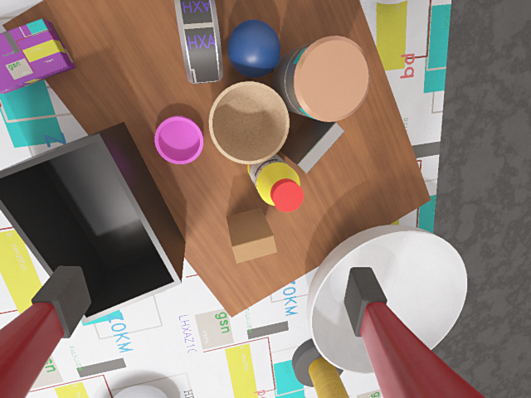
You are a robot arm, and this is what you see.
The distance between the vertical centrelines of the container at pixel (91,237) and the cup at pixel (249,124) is 19 cm.
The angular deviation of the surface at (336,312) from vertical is 59°.
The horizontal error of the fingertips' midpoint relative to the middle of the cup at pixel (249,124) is 5 cm.
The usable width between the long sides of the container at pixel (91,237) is 10 cm.
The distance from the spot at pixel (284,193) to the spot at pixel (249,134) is 13 cm.
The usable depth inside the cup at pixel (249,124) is 6 cm.
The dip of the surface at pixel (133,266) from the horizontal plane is 90°.
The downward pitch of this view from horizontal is 68°.
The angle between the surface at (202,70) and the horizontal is 49°.
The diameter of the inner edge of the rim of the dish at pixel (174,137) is 5 cm.
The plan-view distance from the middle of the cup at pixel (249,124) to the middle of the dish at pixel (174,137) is 8 cm.
